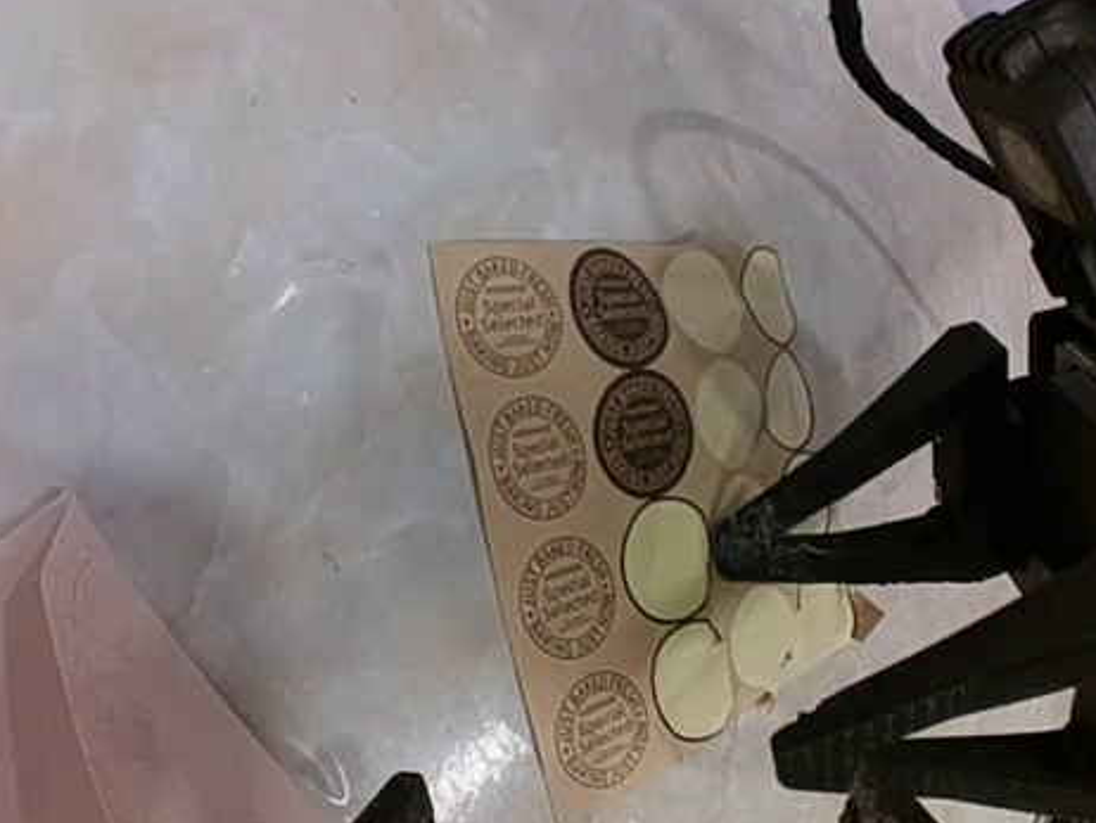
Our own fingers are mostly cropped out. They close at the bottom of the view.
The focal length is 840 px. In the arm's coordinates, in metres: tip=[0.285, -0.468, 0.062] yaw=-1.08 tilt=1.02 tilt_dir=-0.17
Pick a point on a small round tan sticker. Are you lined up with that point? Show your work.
Small round tan sticker: pixel (603, 717)
Where the gripper would land, going straight down: (417, 757)
Offset right in the image: about 0.043 m
Offset up in the image: about 0.004 m
Image right, in the arm's axes = (cos(yaw), sin(yaw)) = (cos(-1.08), sin(-1.08)) = (0.471, -0.882)
Image up, in the arm's axes = (-sin(yaw), cos(yaw)) = (0.882, 0.471)
Move = offset right * image right + offset up * image up = 0.043 * (0.471, -0.882) + 0.004 * (0.882, 0.471) = (0.024, -0.036) m
Target = tip + move = (0.285, -0.468) + (0.024, -0.036) = (0.309, -0.504) m
Distance to move = sqrt(0.024^2 + (-0.036)^2) = 0.043 m
Lined up (within 0.02 m)? 0.043 >= 0.02, so no
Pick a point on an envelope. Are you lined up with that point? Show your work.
Envelope: pixel (74, 805)
Where the gripper would land, going straight down: (417, 757)
Offset right in the image: about -0.058 m
Offset up in the image: about -0.007 m
Image right, in the arm's axes = (cos(yaw), sin(yaw)) = (cos(-1.08), sin(-1.08)) = (0.471, -0.882)
Image up, in the arm's axes = (-sin(yaw), cos(yaw)) = (0.882, 0.471)
Move = offset right * image right + offset up * image up = -0.058 * (0.471, -0.882) + (-0.007) * (0.882, 0.471) = (-0.033, 0.048) m
Target = tip + move = (0.285, -0.468) + (-0.033, 0.048) = (0.252, -0.420) m
Distance to move = sqrt((-0.033)^2 + 0.048^2) = 0.058 m
Lined up (within 0.02 m)? 0.058 >= 0.02, so no
